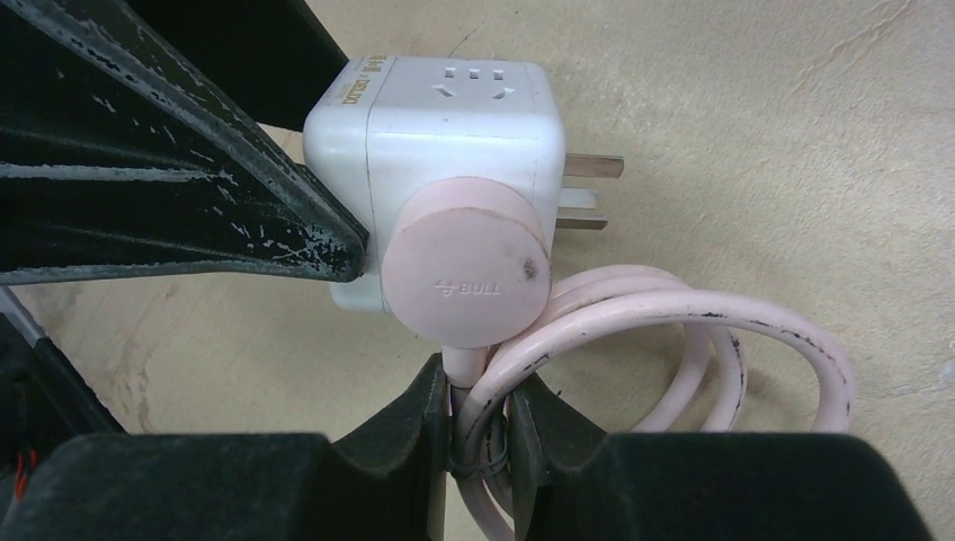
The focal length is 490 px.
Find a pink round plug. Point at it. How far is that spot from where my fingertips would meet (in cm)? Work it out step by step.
Where the fingertips would meet: pixel (480, 364), depth ≈ 14.8 cm
Pink round plug: pixel (465, 264), depth ≈ 9.7 cm
Forward = object depth − fingertip depth = 9.7 − 14.8 = -5.1 cm
Right of the fingertips ≈ -0.2 cm
Down from the fingertips ≈ -2.9 cm
Straight-line distance = √(forward² + right² + down²) = √((-5.1)² + (-0.2)² + (-2.9)²) = 5.9 cm
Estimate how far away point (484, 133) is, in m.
0.102
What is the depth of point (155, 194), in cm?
9.5
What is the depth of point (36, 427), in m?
0.316
